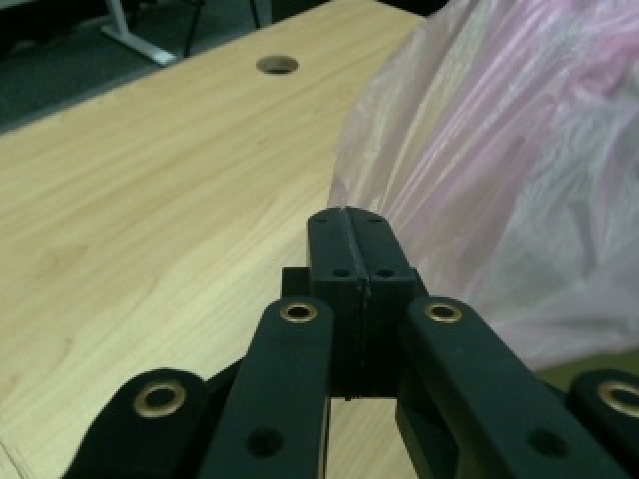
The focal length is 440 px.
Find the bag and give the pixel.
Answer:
(564, 180)

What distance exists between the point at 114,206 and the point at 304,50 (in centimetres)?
31.9

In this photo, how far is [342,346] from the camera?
0.285 feet

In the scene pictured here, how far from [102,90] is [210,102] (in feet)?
4.87

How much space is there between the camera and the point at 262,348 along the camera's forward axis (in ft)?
0.21

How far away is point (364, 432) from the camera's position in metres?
0.23

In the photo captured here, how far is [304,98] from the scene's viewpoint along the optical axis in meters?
0.46

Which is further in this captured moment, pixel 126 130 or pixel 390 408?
pixel 126 130

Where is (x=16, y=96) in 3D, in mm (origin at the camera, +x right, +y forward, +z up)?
(-1160, 1622, 548)

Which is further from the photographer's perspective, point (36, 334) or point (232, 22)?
point (232, 22)

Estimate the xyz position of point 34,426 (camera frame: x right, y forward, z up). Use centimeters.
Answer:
(-15.2, 22.6, -10.0)

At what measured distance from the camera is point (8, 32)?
177.7cm

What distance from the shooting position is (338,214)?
0.415 ft

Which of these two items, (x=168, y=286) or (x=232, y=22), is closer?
(x=168, y=286)

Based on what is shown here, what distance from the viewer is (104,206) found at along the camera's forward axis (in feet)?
1.11

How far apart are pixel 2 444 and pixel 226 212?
0.20 m

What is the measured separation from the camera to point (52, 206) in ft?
1.10

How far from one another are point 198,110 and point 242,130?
0.06m
